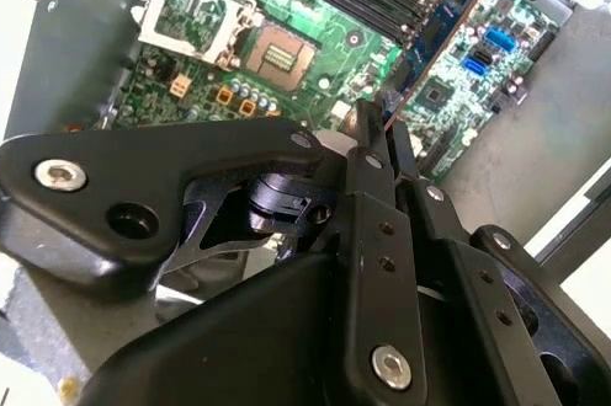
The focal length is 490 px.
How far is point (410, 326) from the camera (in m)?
0.07
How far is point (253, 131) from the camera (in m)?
0.11
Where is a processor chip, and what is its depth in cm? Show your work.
Pixel: (280, 57)
Opposite edges: (255, 44), (306, 70)
Size in pixels = sqrt((306 - 255)**2 + (70 - 44)**2) = 57 px
True size ~ 3.9 cm
Distance from the camera = focal length * true size / size in pixels = 490 * 3.9 / 57 = 33.5 cm
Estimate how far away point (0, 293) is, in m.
0.07
